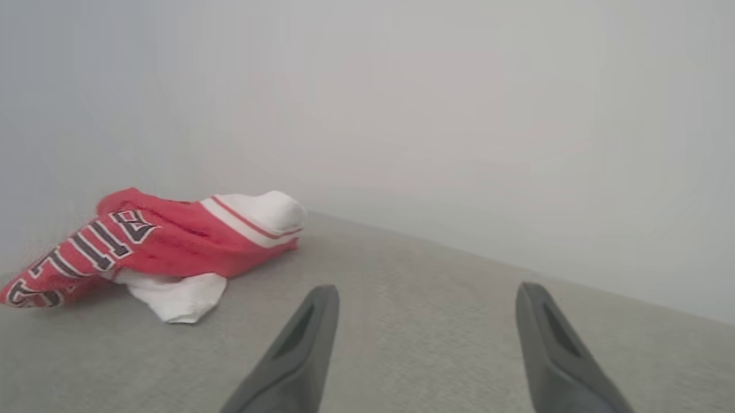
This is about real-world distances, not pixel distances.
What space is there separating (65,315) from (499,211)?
17.99 inches

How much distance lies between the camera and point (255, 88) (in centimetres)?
72.0

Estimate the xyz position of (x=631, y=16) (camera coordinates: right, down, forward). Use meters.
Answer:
(0.256, -0.186, 0.406)

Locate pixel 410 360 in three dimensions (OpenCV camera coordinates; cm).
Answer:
(2.9, 10.4, 29.4)

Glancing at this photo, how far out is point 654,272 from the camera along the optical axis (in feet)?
1.517

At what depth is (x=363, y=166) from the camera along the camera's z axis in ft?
2.128

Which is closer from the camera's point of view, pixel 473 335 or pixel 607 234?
pixel 473 335

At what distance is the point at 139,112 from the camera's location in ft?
2.998

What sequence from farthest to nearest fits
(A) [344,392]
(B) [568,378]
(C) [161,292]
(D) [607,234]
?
(D) [607,234] → (C) [161,292] → (A) [344,392] → (B) [568,378]

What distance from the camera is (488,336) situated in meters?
0.312

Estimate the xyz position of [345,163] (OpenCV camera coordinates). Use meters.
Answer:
(-0.031, -0.063, 0.668)

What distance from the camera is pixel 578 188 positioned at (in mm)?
483

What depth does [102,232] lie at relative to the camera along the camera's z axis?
1.239ft

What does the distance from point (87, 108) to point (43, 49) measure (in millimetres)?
128

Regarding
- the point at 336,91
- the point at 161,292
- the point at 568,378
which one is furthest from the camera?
the point at 336,91

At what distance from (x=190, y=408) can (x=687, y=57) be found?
50.1 centimetres

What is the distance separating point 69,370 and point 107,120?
0.767 metres

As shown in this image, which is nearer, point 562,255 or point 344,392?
point 344,392

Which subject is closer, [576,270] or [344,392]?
[344,392]

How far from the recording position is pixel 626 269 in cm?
47.9

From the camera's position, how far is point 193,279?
1.274 feet

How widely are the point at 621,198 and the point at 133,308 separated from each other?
48.8 centimetres

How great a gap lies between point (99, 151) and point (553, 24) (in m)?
0.948
